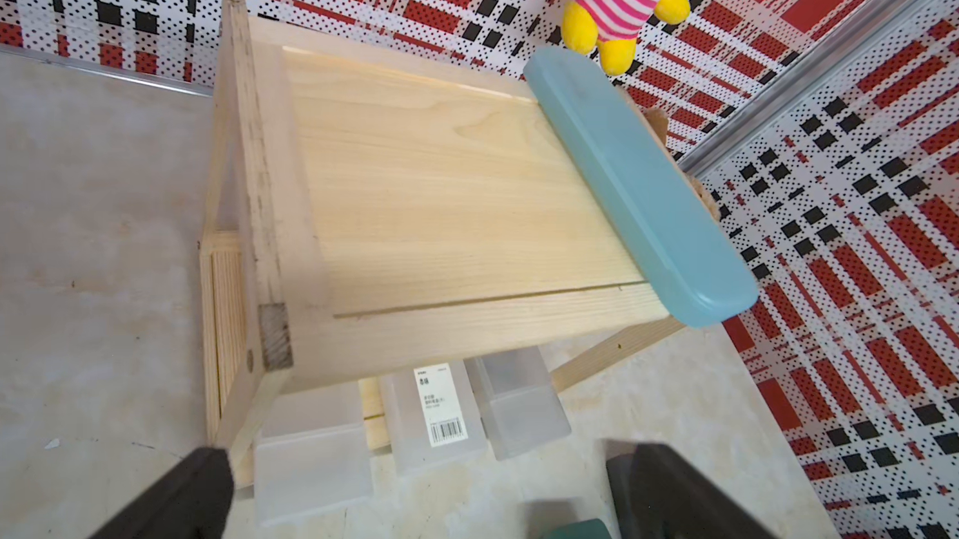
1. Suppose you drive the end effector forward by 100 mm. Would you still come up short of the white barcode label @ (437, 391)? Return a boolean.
True
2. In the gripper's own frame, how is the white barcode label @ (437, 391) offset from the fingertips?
7 mm to the right; 180 mm down; 188 mm forward
